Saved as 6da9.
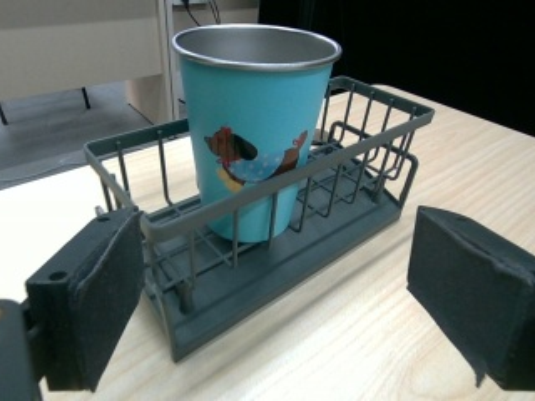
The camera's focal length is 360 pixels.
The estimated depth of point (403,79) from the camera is 117 cm.
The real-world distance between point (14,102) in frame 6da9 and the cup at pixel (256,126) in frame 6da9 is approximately 236 cm.
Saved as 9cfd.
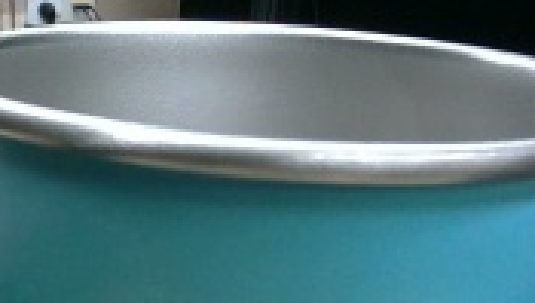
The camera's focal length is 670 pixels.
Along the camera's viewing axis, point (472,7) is 117 cm out.
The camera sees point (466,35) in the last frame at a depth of 119 cm.
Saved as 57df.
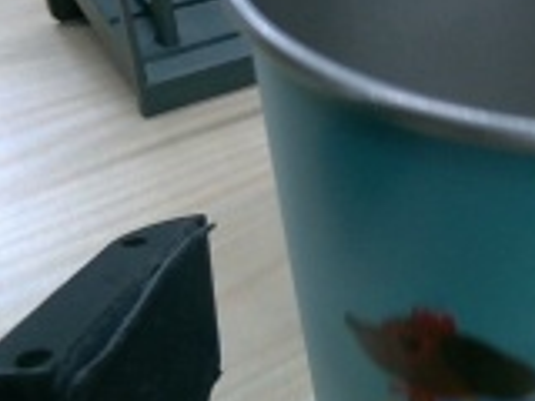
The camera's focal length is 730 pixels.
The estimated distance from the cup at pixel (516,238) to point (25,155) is 22 cm.
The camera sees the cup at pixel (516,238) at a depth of 8 cm.
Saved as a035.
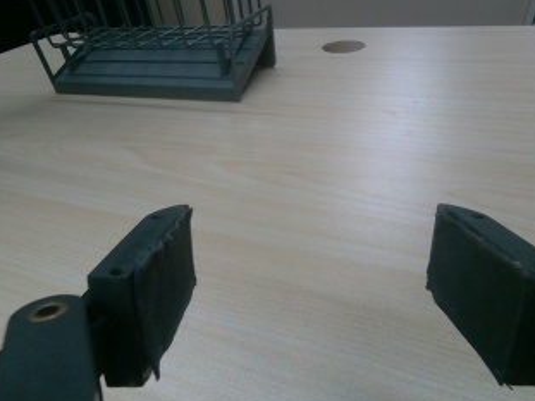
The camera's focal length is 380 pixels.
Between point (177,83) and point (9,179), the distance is 19 cm.
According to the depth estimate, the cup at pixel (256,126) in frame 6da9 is 17 cm from the camera.
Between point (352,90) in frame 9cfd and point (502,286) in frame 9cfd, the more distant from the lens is point (352,90) in frame 9cfd.
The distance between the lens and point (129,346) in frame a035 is 7 cm.
